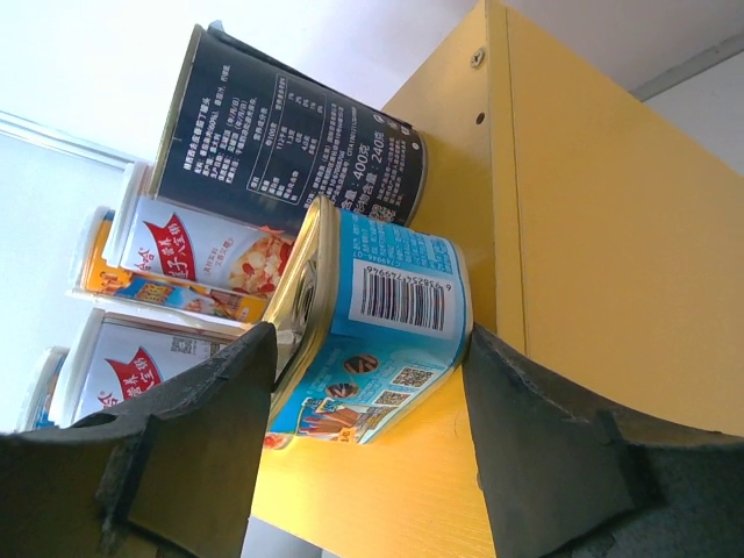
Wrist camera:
Q: As the camera sees it, are both 'the gripper isn't left of the dark can @ [259, 138]' and 'the dark can @ [259, 138] isn't right of the gripper' true?
A: yes
Q: In standard image coordinates, where y grows downward, which of the dark can @ [259, 138] or the steel can @ [370, 310] has the smaller y value?
A: the dark can
Q: Which half of a mirrored copy of this photo contains the dark can @ [259, 138], right or left?
A: right
